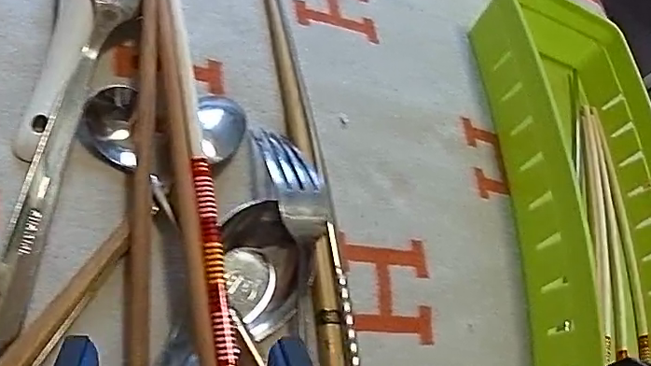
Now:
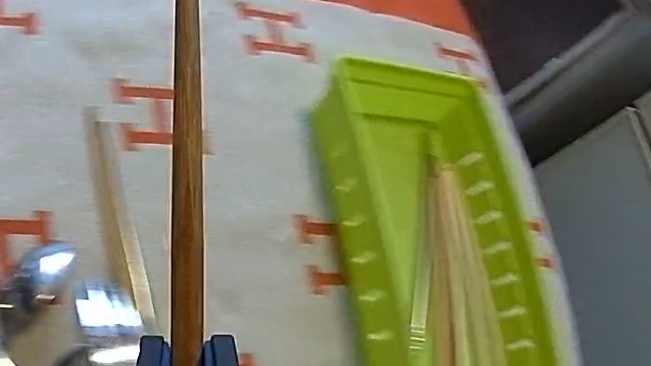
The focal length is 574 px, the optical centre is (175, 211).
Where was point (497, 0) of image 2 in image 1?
[609, 1]
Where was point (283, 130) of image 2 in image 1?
[444, 38]
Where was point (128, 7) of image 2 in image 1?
out of view
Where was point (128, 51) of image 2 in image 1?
out of view
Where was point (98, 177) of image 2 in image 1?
[270, 41]
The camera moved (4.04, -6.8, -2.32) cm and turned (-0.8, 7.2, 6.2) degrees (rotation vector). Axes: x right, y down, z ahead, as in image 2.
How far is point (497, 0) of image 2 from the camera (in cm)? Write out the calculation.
Match in image 1: (609, 1)
Lens distortion: too large to triangulate
Depth ≈ 71.4 cm
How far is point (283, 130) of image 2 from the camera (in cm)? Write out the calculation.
Match in image 1: (444, 38)
Lens distortion: too large to triangulate
Depth ≈ 32.4 cm
